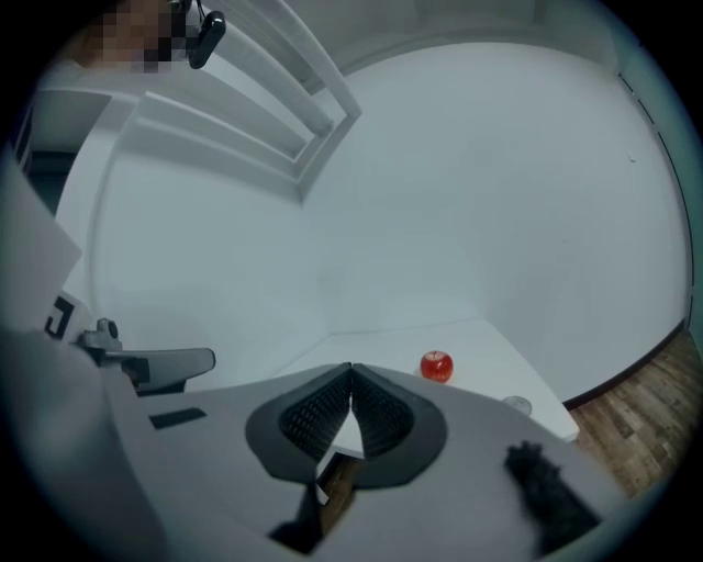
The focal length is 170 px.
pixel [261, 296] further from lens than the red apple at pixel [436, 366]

yes

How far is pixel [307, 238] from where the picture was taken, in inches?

~37.8 inches

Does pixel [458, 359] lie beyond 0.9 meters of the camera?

no

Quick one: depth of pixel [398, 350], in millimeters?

~575 millimeters

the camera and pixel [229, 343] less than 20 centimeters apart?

no

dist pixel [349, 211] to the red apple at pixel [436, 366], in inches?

~30.8 inches

